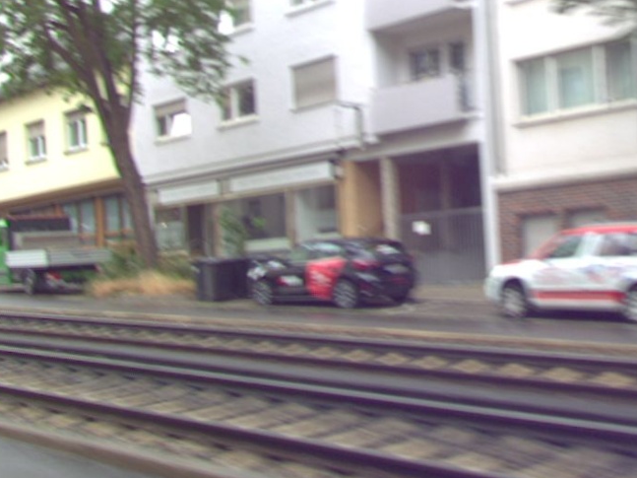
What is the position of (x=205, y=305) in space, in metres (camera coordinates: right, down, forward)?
(-2.65, 1.56, 24.67)

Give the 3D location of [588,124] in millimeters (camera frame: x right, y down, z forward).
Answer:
(5947, -2461, 21015)

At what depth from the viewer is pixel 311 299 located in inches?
829

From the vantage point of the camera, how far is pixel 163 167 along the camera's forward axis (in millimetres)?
33639

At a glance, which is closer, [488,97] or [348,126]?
[488,97]

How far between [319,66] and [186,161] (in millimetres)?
6986

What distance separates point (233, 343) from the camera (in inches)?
600

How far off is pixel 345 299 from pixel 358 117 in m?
7.19

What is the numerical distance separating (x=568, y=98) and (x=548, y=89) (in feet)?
1.58

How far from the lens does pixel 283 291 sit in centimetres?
2177

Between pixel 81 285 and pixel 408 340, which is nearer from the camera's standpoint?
pixel 408 340

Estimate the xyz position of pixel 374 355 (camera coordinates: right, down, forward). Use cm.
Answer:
(76, 148, 1289)

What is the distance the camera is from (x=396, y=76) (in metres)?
26.4

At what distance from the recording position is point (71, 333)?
18.8m

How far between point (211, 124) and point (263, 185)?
10.1ft

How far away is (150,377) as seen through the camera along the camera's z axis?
11.1m

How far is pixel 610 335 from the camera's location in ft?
50.2

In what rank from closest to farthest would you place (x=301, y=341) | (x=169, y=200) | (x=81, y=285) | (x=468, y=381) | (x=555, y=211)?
(x=468, y=381) → (x=301, y=341) → (x=555, y=211) → (x=81, y=285) → (x=169, y=200)

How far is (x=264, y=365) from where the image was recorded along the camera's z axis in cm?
1214

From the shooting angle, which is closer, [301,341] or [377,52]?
[301,341]

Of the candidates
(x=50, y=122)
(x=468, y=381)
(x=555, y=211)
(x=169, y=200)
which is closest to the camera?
(x=468, y=381)

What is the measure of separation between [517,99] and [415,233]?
4569 millimetres

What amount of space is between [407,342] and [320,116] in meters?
14.9
